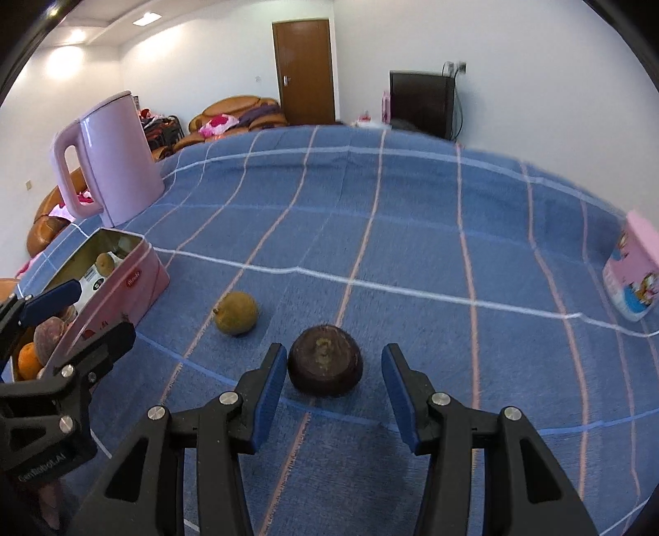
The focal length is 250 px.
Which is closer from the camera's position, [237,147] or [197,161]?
[237,147]

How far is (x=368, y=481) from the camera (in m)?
0.091

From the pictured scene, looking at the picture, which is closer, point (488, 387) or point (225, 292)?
point (488, 387)

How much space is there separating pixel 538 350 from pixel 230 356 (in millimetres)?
203

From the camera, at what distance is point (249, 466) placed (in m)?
0.097

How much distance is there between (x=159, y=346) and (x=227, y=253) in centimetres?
10.2

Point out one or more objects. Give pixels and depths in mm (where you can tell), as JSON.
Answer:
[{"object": "dark round fruit", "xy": [325, 361], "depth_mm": 117}, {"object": "pink cup", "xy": [634, 272]}, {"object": "blue checked table", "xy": [412, 231], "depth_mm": 218}, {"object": "yellow-brown fruit", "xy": [237, 313], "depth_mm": 144}]

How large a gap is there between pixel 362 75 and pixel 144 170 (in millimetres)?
3068

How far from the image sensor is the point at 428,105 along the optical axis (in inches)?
46.94

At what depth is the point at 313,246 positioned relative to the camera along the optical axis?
0.686 feet

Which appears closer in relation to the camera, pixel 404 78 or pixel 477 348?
pixel 477 348

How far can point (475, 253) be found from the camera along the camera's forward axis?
19.4cm

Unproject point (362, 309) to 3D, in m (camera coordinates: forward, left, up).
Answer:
(0.163, -0.019, -0.016)

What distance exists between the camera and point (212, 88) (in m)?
2.678

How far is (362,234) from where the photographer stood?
218 millimetres

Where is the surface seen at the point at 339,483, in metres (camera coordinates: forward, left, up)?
(0.091, -0.003, -0.093)

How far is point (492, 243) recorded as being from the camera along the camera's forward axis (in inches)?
8.00

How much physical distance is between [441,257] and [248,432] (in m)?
0.186
